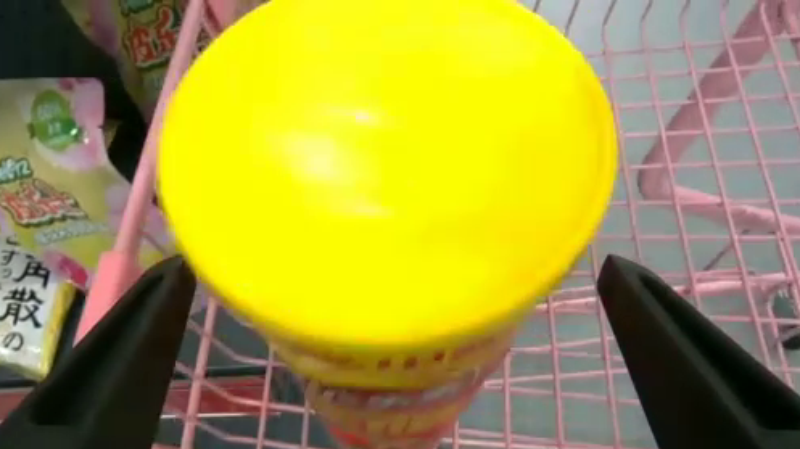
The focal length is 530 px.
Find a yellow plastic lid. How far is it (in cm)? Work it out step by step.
Position in the image: (390, 145)
Endpoints: (160, 175), (614, 175)
Size in the image = 614 − 160 = 454 px
True size ≈ 6.6 cm
Distance from the camera = focal length × true size ÷ size in the image = 530 × 6.6 ÷ 454 = 7.7 cm
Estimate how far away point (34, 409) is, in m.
0.077
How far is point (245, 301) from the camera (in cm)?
7.1
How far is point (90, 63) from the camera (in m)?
0.495
